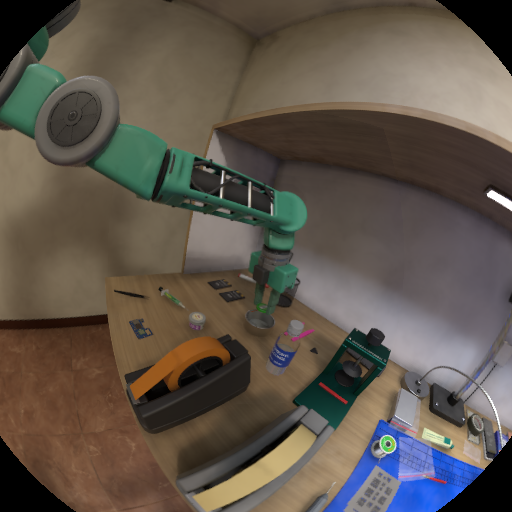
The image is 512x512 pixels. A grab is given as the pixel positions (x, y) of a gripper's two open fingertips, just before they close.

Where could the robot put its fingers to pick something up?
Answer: [[265, 351], [294, 364]]

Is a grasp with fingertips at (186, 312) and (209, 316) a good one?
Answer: No

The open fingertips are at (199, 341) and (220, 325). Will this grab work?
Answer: No

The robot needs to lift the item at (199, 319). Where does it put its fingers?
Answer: [[184, 322], [208, 325]]

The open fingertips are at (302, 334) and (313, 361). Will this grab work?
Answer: No

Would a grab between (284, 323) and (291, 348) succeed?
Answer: Yes

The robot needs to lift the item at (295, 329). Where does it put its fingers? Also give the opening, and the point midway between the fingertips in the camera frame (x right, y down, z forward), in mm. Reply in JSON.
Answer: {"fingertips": [[280, 330], [302, 340]], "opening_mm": 49, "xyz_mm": [69, 155, 339]}

